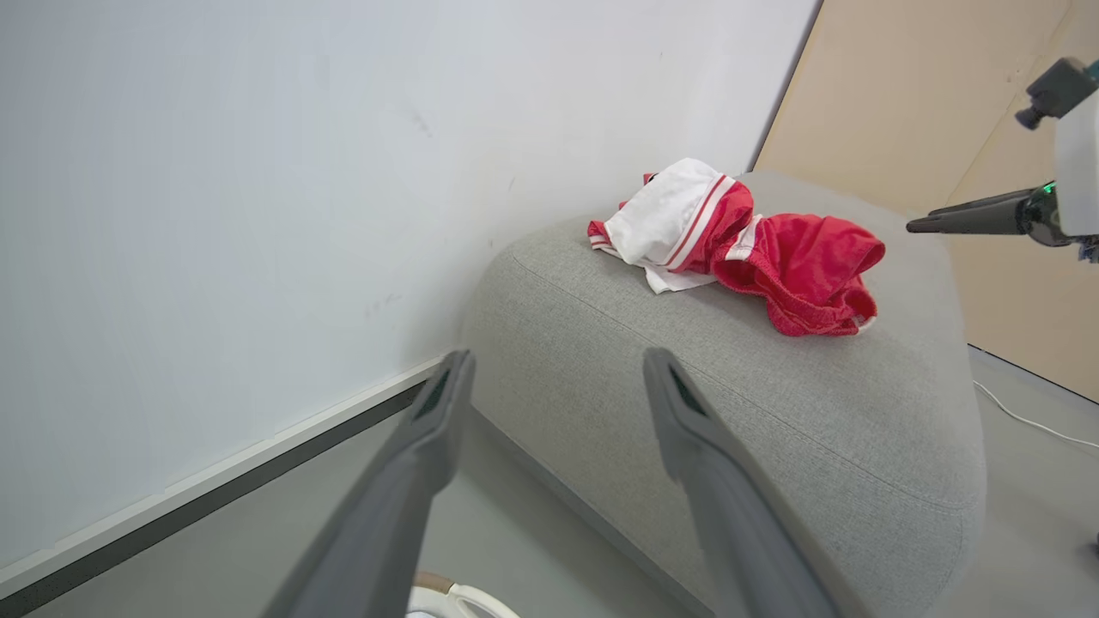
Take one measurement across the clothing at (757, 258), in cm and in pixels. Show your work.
Physical size ≈ 26.7 cm
Endpoints: (621, 204), (876, 306)
Apparent size = √((876 - 621)² + (306 - 204)²) = 275 px
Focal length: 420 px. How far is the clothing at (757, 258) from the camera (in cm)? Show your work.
Distance = focal length · physical size / apparent size = 420 · 26.7 / 275 = 40.8 cm
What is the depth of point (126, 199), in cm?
31.2
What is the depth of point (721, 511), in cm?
6.5
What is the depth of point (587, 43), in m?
0.610
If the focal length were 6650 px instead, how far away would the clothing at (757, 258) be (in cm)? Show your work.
Distance = focal length · physical size / apparent size = 6650 · 26.7 / 275 = 645.7 cm
